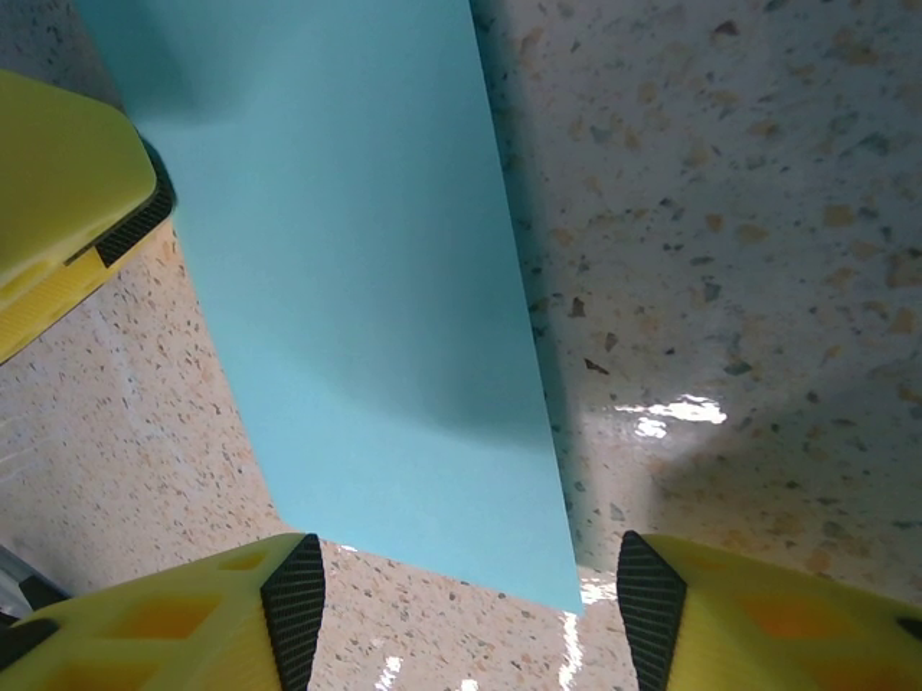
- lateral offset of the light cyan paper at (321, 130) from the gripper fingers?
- Close to 27 mm left.
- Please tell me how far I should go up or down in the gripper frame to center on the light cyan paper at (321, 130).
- It's 63 mm up.
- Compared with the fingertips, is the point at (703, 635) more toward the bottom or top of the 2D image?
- The point at (703, 635) is closer to the bottom edge than the fingertips.
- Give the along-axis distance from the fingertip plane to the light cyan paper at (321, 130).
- Estimated 39 mm.
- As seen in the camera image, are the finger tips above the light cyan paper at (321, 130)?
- No.
